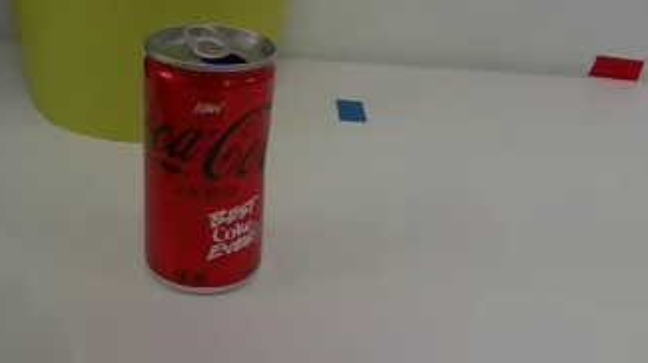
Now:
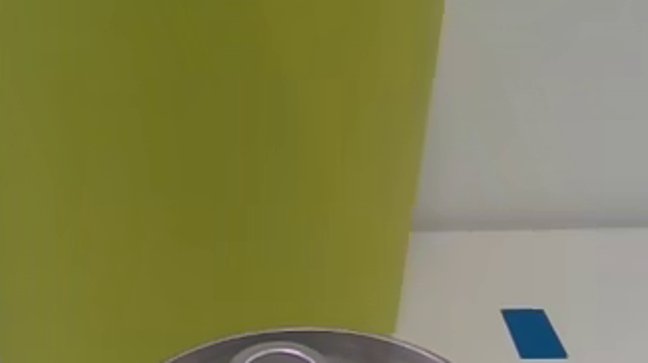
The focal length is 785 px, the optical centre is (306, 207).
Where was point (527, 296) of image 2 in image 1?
[353, 94]
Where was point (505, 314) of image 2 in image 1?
[337, 101]
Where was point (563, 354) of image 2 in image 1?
[364, 120]
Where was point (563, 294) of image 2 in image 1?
[377, 95]
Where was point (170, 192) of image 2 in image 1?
out of view
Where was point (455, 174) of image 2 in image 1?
[325, 22]
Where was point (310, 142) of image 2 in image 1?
out of view
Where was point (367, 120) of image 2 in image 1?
out of view
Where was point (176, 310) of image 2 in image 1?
hidden
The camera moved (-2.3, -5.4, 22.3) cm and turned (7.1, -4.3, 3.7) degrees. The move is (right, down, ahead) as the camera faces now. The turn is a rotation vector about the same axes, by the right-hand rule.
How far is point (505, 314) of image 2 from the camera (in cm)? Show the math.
Same point in image 1: (337, 101)
Lens distortion: small
Without the rotation = (337, 101) rotated by (-7.1, 4.3, -3.7) degrees = (392, 195)
Shift in y = 195 - 314 = -119 px
Pixels from centre = 195 - 207 = -12 px
Depth = (focal length * move down - pixels from centre * move ahead) / shift = (785 * (-5.4) - (-12) * 22.3) / (-119) = (-4239 - (-267.6)) / (-119) = -3971.4 / (-119) = 33.4 cm
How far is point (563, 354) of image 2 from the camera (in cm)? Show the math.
Same point in image 1: (364, 120)
Lens distortion: small
Without the rotation = (364, 120) rotated by (-7.1, 4.3, -3.7) degrees = (421, 212)
Shift in x = 421 - 563 = -142 px
Pixels from centre = 421 - 306 = 115 px
Depth = (focal length * move right - pixels from centre * move ahead) / shift = (785 * (-2.3) - 115 * 22.3) / (-142) = (-1805.5 - 2564.5) / (-142) = -4370 / (-142) = 30.8 cm
